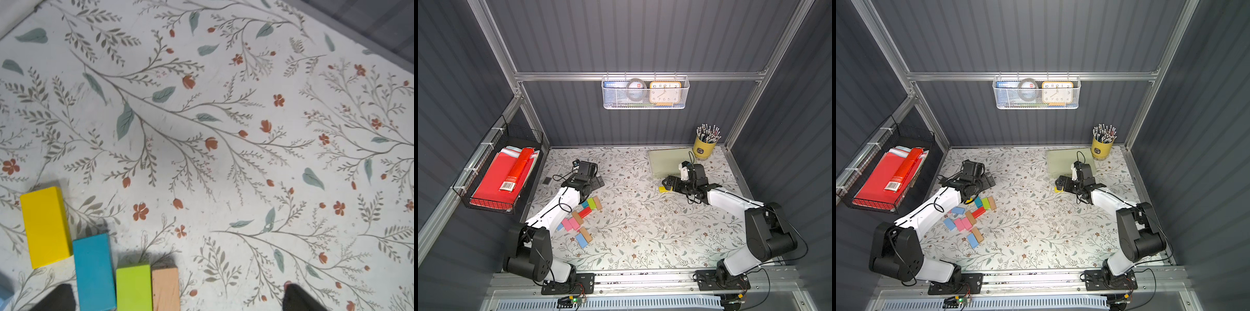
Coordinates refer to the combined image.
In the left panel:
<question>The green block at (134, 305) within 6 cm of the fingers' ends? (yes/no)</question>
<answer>No.</answer>
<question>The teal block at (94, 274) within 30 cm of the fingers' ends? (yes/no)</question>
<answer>Yes.</answer>
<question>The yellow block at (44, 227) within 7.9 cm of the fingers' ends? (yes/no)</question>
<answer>No.</answer>
